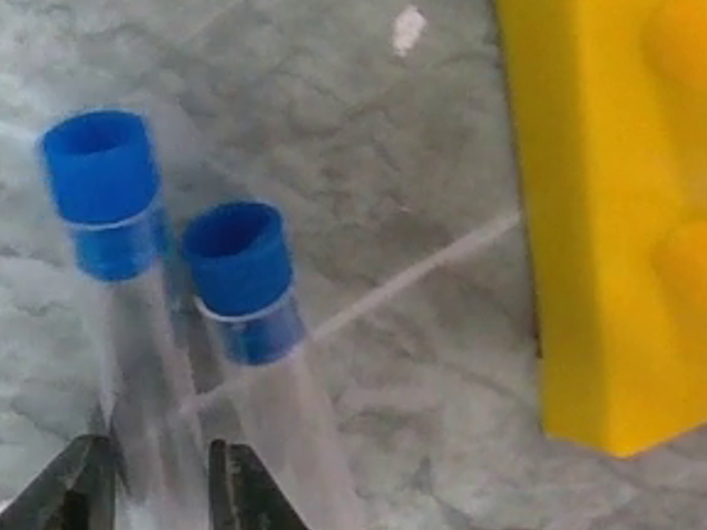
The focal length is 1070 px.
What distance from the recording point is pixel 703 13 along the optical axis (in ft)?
0.41

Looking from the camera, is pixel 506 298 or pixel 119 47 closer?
pixel 119 47

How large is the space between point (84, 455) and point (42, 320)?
1.8 cm

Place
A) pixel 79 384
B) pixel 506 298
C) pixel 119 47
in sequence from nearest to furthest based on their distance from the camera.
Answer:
1. pixel 119 47
2. pixel 79 384
3. pixel 506 298

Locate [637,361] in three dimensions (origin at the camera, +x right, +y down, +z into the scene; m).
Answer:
(0.039, 0.014, 0.157)

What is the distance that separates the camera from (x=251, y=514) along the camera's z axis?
0.11 meters

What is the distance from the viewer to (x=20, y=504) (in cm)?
11.2

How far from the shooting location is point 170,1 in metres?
0.12

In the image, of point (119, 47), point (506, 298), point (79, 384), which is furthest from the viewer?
point (506, 298)

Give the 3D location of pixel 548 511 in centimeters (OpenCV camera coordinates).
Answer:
(3.3, 4.3, 19.1)

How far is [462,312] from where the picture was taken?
0.16 meters

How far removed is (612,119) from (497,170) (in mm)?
20

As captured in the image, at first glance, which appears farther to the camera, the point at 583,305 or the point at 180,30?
the point at 583,305

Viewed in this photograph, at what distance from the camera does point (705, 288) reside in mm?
144

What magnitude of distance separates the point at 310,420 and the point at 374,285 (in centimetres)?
2.1

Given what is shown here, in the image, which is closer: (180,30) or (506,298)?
(180,30)

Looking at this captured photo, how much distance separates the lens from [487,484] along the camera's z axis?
18.1 cm

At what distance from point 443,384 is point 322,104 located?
0.05 meters

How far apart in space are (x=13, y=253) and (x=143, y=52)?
0.097ft

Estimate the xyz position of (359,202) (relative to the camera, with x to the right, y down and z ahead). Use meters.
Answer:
(0.000, -0.008, 0.143)

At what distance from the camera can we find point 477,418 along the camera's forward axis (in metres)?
0.17

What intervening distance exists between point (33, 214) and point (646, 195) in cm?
7.7

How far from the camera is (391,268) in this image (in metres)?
0.15
